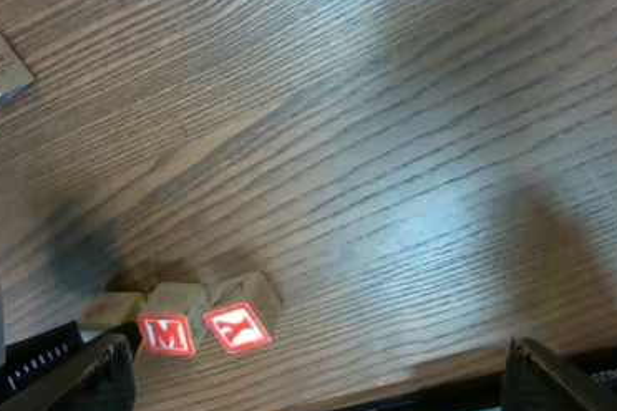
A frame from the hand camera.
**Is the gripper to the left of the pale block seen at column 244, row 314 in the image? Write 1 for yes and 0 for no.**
0

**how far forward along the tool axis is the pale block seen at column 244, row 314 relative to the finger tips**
165mm

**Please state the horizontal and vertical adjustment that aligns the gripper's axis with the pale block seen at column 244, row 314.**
40mm to the left, 125mm down

